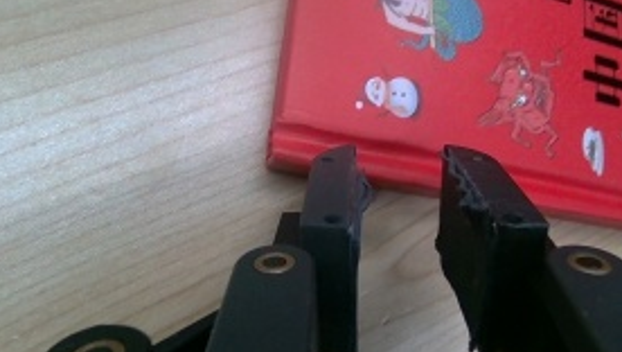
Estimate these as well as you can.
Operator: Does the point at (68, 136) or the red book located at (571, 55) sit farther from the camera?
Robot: The red book located at (571, 55).
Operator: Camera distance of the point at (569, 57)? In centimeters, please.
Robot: 12.6 cm.
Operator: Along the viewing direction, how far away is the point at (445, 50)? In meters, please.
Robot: 0.103 m.
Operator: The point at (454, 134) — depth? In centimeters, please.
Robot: 10.0 cm.
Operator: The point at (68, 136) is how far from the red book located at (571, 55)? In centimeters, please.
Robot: 12.3 cm.
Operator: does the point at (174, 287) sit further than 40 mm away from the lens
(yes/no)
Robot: Yes.
